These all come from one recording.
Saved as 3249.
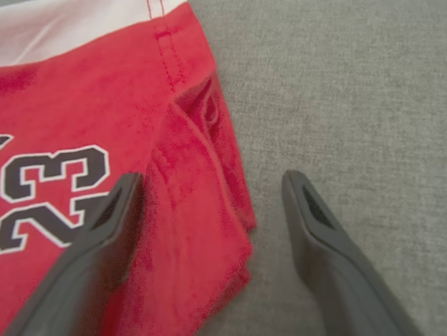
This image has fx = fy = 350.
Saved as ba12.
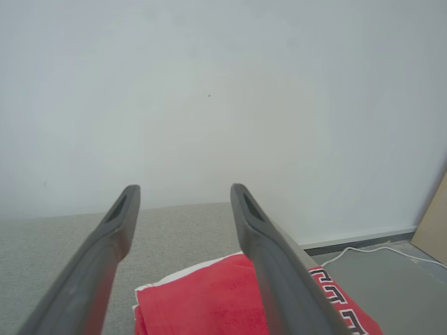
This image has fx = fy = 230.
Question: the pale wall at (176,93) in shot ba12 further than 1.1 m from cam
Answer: No.

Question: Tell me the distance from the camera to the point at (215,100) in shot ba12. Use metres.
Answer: 0.514

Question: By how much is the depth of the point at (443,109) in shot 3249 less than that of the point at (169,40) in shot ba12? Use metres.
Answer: 0.321

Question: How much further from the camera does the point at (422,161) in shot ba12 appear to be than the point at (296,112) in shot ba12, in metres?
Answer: 0.230

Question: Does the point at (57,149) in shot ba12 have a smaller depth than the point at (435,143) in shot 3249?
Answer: No.

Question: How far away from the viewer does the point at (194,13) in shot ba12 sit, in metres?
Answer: 0.440

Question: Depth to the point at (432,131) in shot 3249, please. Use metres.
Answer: 0.112

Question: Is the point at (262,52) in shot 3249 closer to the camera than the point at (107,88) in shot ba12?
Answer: Yes.

